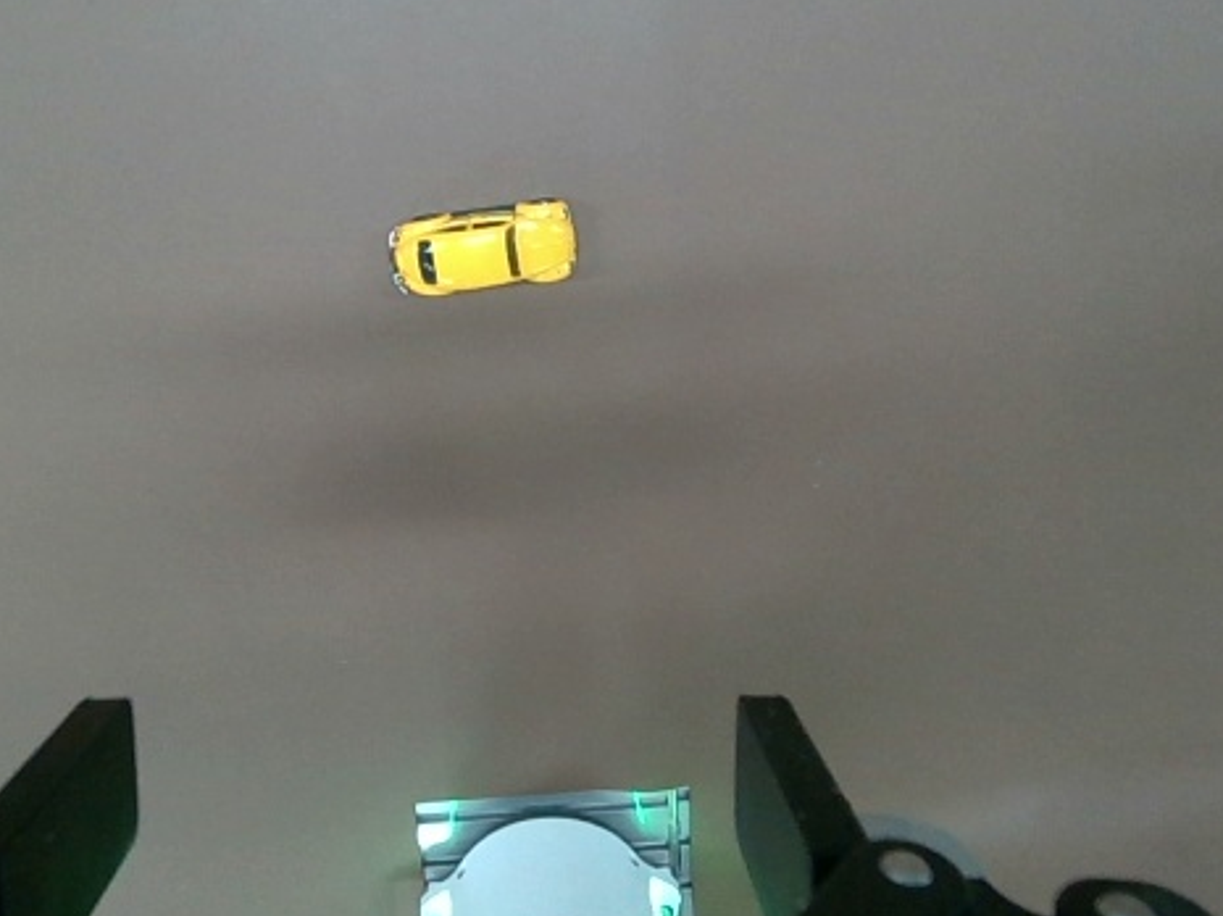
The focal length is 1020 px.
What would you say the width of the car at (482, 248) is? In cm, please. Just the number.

4.4

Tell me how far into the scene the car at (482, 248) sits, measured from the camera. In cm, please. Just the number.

58.2

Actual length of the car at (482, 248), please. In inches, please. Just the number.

4.2

